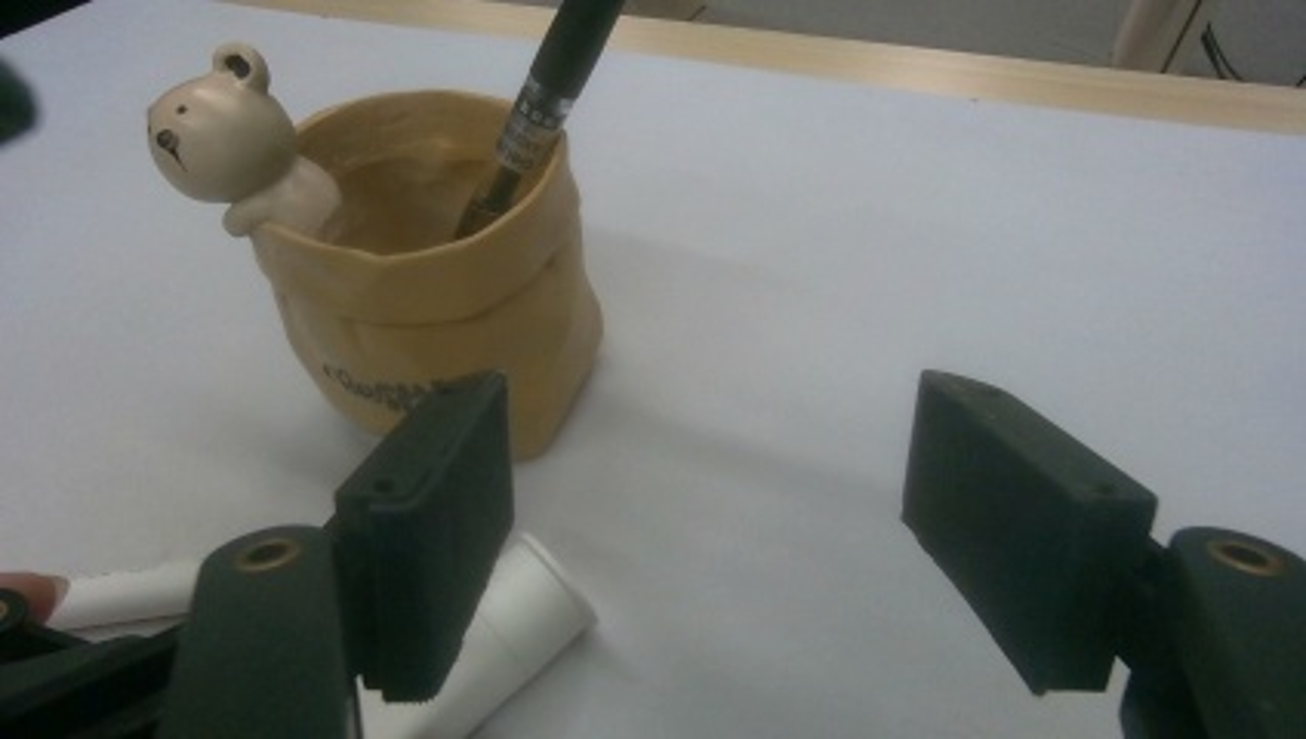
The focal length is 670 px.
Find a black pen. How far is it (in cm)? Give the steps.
Pixel: (531, 121)
Edges: (514, 105), (561, 129)
Span in pixels = sqrt((561 - 514)^2 + (129 - 105)^2) = 53 px
Real span: about 1.1 cm
Distance = focal length * real span / span in pixels = 670 * 1.1 / 53 = 13.9 cm
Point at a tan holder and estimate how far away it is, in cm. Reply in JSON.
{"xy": [420, 309], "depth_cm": 14.2}
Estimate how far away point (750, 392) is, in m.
0.204
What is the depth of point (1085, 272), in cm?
23.1
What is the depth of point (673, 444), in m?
0.193
